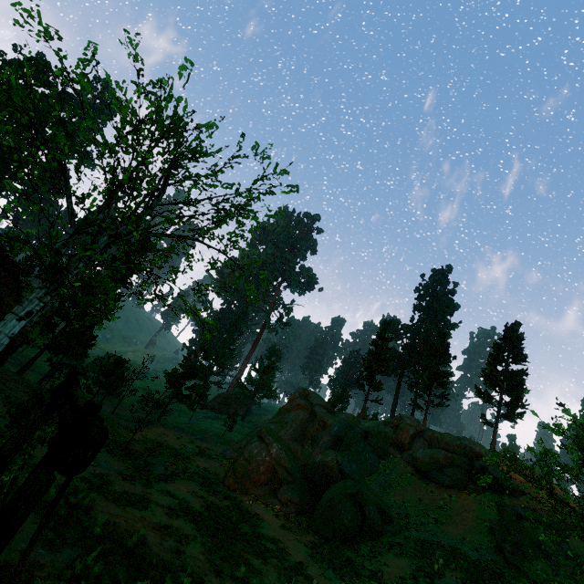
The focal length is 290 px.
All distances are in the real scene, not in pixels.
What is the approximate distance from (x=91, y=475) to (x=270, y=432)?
13.6 meters

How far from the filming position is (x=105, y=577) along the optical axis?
698cm

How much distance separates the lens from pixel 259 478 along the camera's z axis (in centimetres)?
2297

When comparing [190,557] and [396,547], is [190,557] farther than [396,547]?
No

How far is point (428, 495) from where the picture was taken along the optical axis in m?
24.8

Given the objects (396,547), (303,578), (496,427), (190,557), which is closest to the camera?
(190,557)

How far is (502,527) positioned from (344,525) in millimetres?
12409

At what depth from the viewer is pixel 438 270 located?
227 ft

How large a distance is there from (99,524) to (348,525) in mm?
15857

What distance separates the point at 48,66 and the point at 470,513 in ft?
288

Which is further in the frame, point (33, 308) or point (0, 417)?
point (0, 417)

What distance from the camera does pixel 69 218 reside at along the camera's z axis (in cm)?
1167

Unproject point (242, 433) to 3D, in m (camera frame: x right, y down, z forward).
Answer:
(-8.55, 24.39, 50.19)

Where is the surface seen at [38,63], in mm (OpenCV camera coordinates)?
(-45202, -40804, 52125)

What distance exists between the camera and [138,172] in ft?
29.1

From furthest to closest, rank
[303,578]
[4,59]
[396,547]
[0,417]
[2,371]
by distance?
[4,59] → [2,371] → [396,547] → [0,417] → [303,578]

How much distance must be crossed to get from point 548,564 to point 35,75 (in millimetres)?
91779

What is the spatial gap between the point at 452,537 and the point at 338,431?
1473cm

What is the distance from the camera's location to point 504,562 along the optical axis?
19.1 meters

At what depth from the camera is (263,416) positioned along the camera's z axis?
66.2m

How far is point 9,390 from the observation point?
23.2m

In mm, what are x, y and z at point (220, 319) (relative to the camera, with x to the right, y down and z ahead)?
(-17509, 6803, 71375)

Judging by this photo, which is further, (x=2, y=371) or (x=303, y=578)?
(x=2, y=371)
